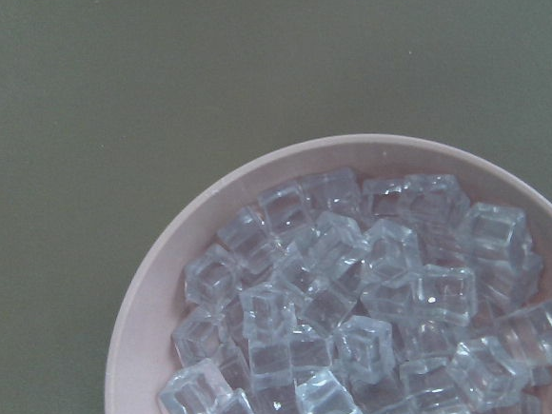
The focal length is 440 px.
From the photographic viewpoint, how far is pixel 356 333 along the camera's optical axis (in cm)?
21.2

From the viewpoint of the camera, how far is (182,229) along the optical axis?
179 mm

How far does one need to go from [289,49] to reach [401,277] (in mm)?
152

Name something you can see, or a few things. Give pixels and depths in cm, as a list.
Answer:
- ice [348, 299]: 21.1 cm

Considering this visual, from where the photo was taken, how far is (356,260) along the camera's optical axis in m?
0.20

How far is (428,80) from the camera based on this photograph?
0.26 m

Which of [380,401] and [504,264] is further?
[380,401]

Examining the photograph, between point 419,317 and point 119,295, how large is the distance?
0.573 feet

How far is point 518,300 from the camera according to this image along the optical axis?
0.20 m

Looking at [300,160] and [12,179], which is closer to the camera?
[300,160]

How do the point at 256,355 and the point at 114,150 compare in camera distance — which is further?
the point at 114,150

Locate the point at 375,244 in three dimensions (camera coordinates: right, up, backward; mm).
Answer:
(46, -17, -203)

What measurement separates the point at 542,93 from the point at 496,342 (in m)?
0.15

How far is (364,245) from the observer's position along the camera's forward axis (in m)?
0.20

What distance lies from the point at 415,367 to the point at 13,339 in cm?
23.8

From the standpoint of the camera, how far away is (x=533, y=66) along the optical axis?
0.26 metres

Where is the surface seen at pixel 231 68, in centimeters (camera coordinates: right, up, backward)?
(-2.7, 8.5, -27.1)

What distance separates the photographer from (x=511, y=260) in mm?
183
